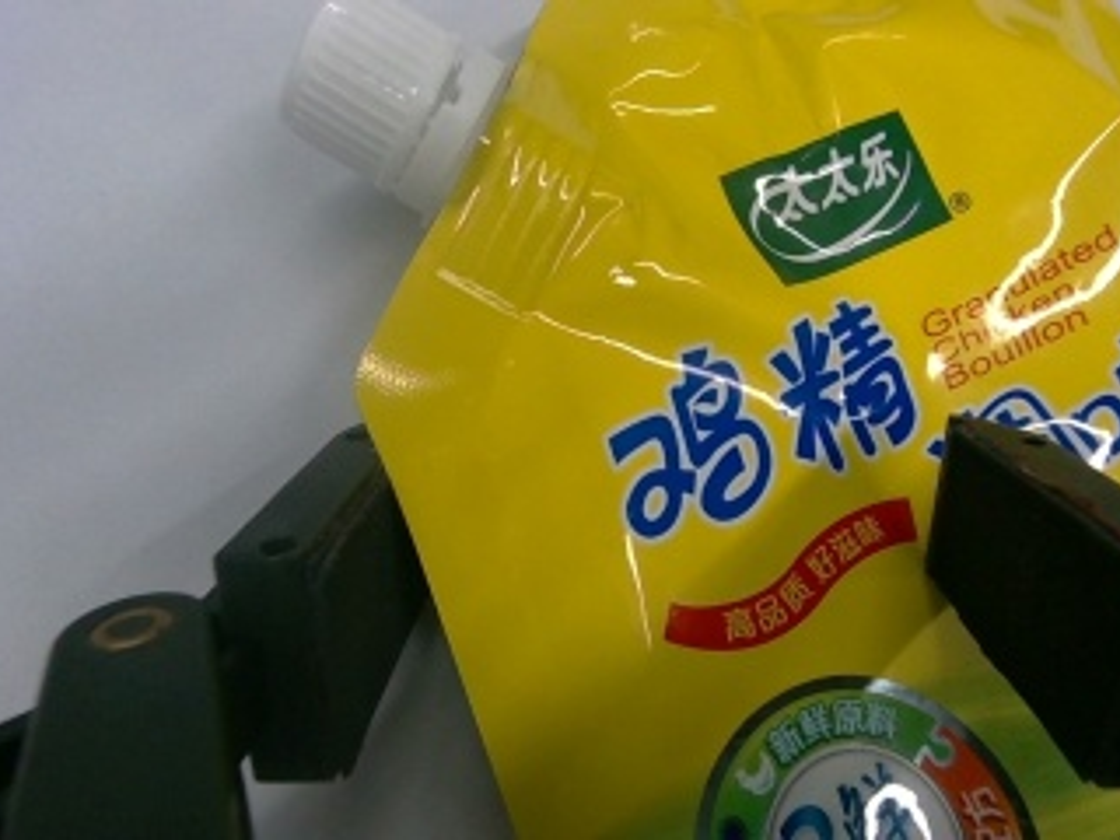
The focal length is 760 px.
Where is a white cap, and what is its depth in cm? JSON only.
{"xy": [376, 89], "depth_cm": 9.1}
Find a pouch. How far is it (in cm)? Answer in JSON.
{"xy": [778, 351], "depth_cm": 10.7}
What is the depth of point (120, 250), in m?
0.105
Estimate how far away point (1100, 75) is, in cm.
12.2
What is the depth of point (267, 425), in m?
0.104
